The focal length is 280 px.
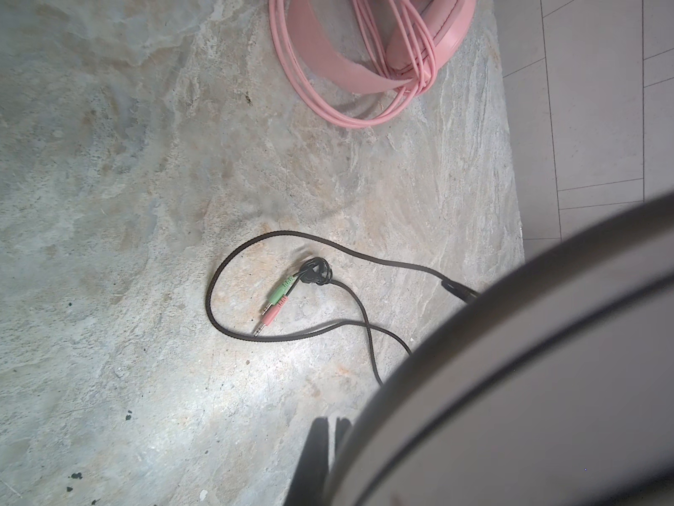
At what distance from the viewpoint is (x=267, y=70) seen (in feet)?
0.937

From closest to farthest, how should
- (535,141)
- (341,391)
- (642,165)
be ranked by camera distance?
(341,391) < (642,165) < (535,141)

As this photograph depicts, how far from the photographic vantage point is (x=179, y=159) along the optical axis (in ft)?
0.786

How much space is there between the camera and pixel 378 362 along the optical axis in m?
0.380

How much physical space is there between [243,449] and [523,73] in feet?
2.510

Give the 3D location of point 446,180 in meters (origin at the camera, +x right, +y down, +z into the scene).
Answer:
(0.174, -0.106, 0.462)

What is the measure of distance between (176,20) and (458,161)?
412 mm

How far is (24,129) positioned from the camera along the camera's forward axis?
186mm

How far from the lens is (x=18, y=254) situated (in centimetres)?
18.3

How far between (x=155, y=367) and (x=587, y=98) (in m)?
0.760

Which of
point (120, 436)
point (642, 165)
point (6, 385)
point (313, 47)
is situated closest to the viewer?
point (6, 385)

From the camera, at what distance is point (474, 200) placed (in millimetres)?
511

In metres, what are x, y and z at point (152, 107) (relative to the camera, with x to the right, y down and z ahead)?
(-0.148, -0.108, 0.229)

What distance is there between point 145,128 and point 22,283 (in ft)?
0.436

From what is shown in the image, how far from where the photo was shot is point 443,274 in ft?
1.519

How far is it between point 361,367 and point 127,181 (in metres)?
0.308

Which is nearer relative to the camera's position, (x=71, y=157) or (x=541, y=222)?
(x=71, y=157)

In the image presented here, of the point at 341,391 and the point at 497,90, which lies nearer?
the point at 341,391

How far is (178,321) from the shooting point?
239 millimetres

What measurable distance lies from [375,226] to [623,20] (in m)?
0.514

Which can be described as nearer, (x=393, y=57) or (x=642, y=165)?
(x=393, y=57)

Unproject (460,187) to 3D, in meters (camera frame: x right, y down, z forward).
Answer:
(0.206, -0.101, 0.486)

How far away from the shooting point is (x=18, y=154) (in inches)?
7.25
